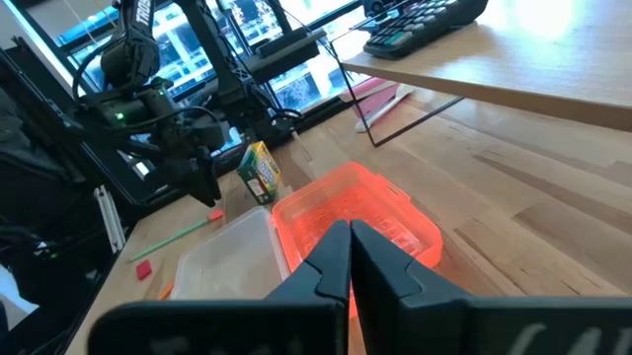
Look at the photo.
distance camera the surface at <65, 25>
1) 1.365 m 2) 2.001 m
2)
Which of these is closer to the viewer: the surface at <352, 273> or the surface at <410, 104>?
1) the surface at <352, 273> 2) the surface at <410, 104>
1)
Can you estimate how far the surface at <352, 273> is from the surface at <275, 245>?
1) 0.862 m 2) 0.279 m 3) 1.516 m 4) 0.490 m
2)
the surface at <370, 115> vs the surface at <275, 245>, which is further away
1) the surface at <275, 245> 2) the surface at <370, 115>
2)
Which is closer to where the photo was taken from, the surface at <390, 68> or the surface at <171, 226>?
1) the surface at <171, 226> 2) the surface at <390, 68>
2)
